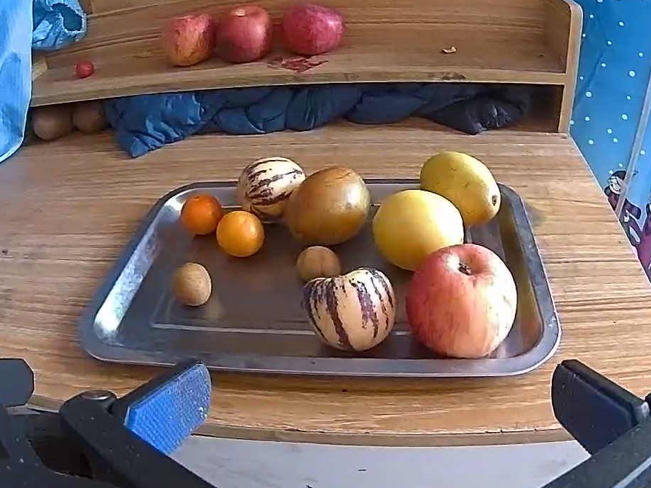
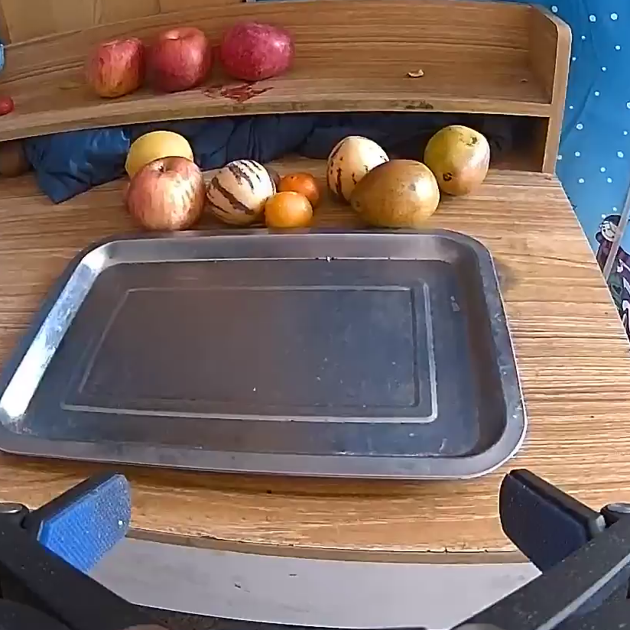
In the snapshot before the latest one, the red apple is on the right.
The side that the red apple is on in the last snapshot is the left.
